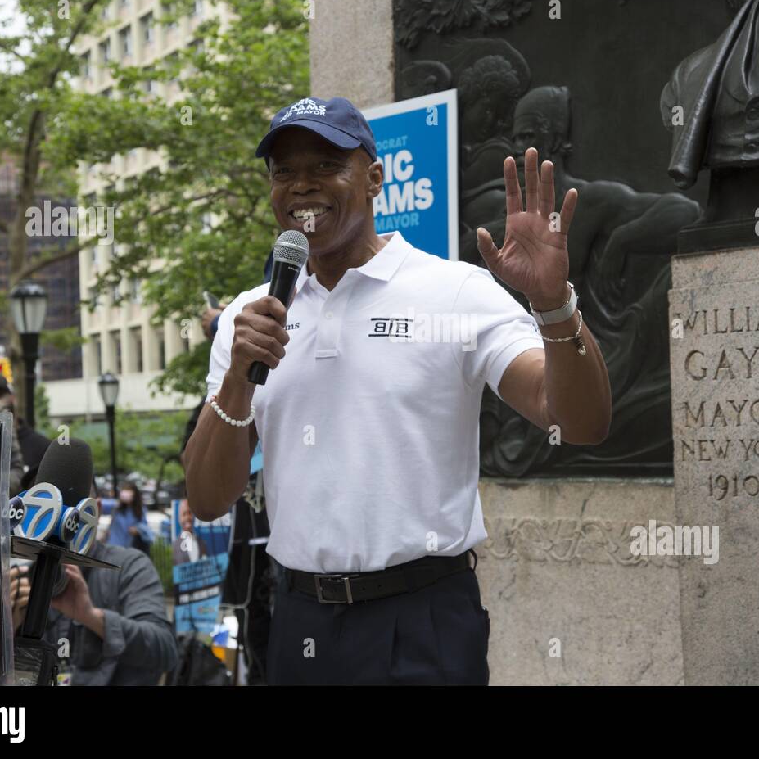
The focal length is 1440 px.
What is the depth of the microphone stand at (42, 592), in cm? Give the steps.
Edge pixels: (53, 544), (53, 685)
Real size parallel to the image plane: about 32.2 cm
Size in the image = 685 - 544 = 141 px
Distance from the camera = focal length * real size / size in the image = 1440 * 32.2 / 141 = 328.9 cm
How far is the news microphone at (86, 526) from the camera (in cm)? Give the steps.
Edge pixels: (90, 497), (81, 554)
Real size parallel to the image plane: about 13.4 cm
Size in the image = sqrt((90 - 81)^2 + (554 - 497)^2) = 58 px
Distance from the camera = focal length * real size / size in the image = 1440 * 13.4 / 58 = 332.7 cm
